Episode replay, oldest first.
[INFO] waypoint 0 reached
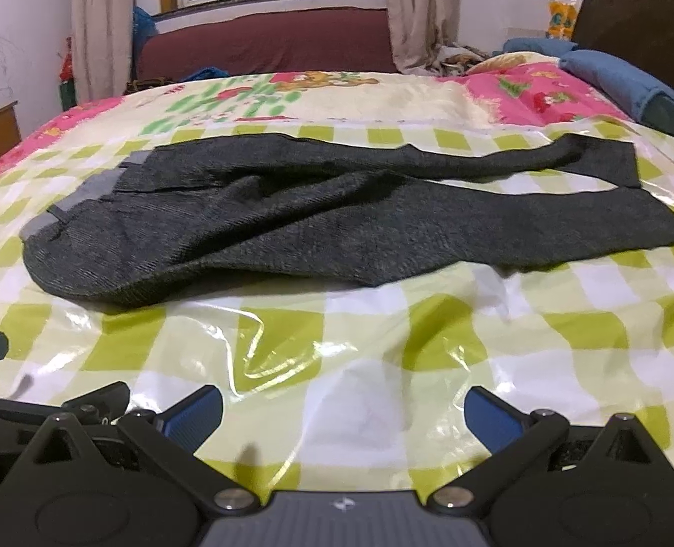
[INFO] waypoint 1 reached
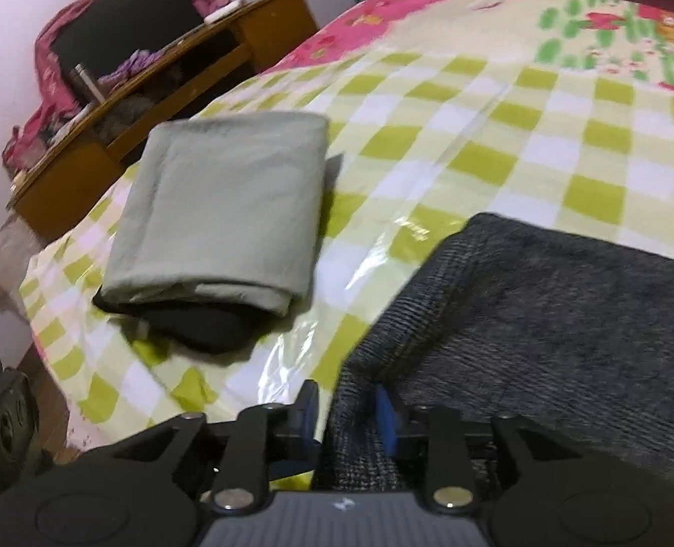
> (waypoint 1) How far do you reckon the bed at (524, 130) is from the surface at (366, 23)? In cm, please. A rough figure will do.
70
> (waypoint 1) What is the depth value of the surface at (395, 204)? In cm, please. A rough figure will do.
32
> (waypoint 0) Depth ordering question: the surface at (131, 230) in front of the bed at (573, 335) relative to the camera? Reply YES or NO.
NO.
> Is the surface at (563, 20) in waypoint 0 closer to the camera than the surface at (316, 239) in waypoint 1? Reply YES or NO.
NO.
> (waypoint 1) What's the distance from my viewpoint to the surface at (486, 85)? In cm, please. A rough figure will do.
41
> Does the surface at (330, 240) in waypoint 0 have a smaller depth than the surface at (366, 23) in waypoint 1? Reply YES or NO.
YES.
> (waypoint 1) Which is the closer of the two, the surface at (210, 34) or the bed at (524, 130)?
bed at (524, 130)
